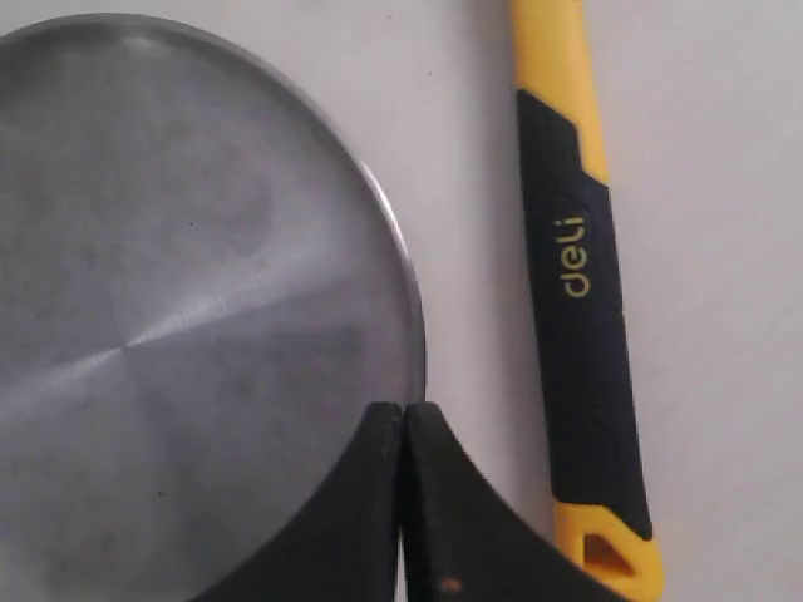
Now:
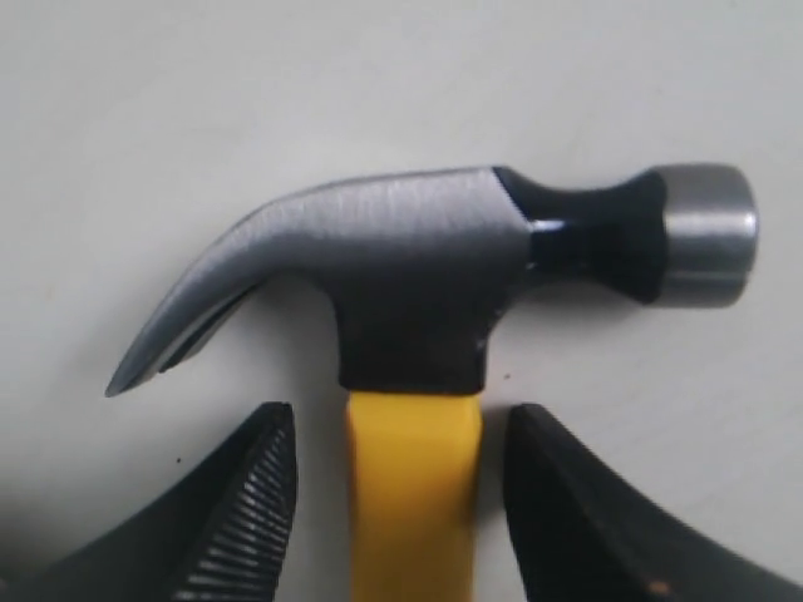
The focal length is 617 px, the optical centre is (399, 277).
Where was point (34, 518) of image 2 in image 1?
[301, 86]
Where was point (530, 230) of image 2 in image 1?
out of view
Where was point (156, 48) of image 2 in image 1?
out of view
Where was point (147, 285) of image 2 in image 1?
out of view
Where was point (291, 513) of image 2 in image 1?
on the gripper
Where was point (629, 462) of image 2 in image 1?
out of view
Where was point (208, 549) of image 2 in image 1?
on the gripper
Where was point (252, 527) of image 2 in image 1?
on the gripper
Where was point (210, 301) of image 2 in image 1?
out of view
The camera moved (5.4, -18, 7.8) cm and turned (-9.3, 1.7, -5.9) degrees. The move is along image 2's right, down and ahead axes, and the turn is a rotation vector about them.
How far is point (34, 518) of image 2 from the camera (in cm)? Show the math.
In image 1: (301, 86)
Lens distortion: small
Without the rotation = (301, 86) rotated by (9.3, -1.7, 5.9) degrees = (302, -43)
Parallax in y = -43 - 518 = -561 px
Pixels from centre = -43 - 277 = -320 px
Depth = (focal length * move down - pixels from centre * move ahead) / parallax = (617 * (-18) - (-320) * 7.8) / (-561) = (-11106 - (-2496)) / (-561) = -8610 / (-561) = 15.3 cm
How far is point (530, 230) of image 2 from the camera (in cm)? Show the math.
In image 1: out of view, so can't triangulate
Estimated depth ~ 9.6 cm
